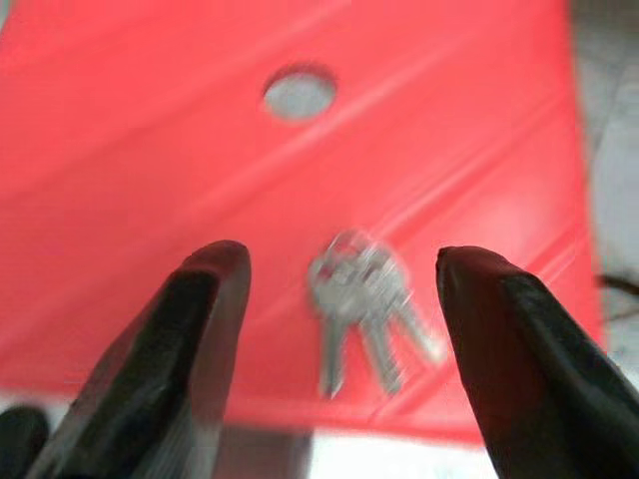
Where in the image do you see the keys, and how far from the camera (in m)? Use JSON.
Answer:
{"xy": [361, 299], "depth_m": 0.143}

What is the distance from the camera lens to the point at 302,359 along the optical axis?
0.442ft

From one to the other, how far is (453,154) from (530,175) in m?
0.033

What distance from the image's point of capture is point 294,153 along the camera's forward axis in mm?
164

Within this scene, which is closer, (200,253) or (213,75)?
(200,253)

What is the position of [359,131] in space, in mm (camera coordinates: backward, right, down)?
(-169, 18, -43)

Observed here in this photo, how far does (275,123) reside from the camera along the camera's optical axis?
16.9 cm

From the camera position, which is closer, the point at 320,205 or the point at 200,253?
the point at 200,253

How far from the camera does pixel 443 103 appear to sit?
174mm

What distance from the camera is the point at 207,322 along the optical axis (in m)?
0.064

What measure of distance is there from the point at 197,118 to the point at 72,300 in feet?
0.279

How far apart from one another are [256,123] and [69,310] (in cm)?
10.0

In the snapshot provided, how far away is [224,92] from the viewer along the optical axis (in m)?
0.173

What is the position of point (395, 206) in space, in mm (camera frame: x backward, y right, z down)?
(-158, 31, -11)

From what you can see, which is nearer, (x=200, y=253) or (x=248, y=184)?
(x=200, y=253)

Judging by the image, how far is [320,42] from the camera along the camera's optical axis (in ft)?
0.592

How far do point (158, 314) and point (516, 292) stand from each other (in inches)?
2.29

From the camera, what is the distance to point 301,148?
165 millimetres
